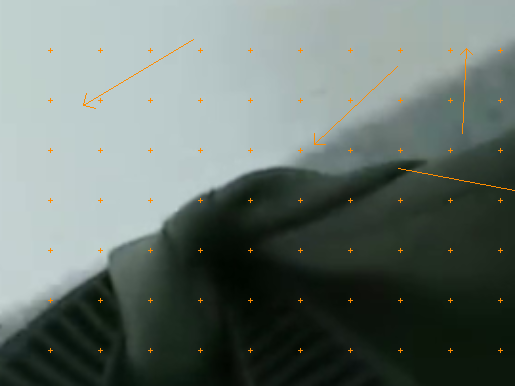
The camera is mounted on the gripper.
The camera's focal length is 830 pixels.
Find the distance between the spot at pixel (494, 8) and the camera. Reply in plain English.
The depth is 0.308 metres.
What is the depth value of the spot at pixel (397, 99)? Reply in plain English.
Close to 0.312 metres.
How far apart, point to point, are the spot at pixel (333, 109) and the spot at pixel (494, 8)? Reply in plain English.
Close to 0.070 metres.
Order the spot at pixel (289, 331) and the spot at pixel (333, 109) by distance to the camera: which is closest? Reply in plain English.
That would be the spot at pixel (289, 331).
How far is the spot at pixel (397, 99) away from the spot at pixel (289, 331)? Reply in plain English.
About 0.212 metres, straight-line.
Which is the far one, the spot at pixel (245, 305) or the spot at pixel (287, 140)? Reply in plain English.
That would be the spot at pixel (287, 140).
